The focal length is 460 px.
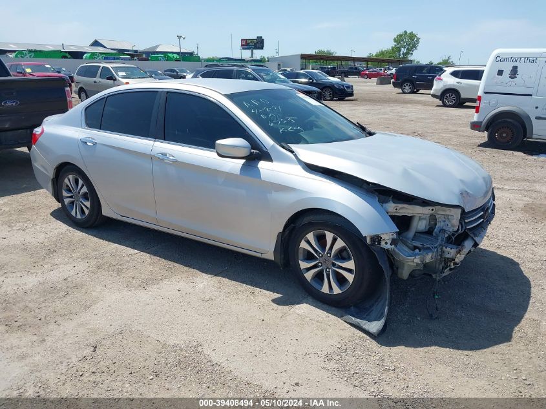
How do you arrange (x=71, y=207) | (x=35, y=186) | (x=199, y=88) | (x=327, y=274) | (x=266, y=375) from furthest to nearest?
1. (x=35, y=186)
2. (x=71, y=207)
3. (x=199, y=88)
4. (x=327, y=274)
5. (x=266, y=375)

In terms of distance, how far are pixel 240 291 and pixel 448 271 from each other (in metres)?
1.70

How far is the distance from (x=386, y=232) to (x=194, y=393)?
1658 mm

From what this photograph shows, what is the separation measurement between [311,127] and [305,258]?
4.39ft

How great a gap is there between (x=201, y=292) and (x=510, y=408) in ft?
7.88

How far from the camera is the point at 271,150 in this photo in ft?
12.6

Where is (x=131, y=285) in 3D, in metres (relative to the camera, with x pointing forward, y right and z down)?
(4.07, -1.26, 0.72)

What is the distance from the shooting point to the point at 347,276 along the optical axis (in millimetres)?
3498

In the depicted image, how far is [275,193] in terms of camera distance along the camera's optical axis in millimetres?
3725

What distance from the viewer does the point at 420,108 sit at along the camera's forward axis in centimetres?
1992

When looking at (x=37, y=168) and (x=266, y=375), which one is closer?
(x=266, y=375)

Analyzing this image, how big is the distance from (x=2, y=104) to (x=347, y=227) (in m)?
6.20

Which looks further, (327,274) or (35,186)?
(35,186)

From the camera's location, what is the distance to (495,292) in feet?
13.0

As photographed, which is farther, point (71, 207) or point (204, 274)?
point (71, 207)

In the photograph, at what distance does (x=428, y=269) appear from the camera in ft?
11.6

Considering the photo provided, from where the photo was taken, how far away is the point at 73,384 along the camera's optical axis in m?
2.84

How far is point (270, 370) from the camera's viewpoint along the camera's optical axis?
9.75 ft

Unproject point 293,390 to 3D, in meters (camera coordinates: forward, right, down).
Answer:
(2.79, 0.12, 1.13)

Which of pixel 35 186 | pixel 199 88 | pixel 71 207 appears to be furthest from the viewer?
pixel 35 186

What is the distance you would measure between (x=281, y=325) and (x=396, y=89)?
109 ft

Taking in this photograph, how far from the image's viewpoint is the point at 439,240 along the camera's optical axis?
11.3 feet

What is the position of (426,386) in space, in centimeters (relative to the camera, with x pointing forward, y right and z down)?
(282, 94, 112)
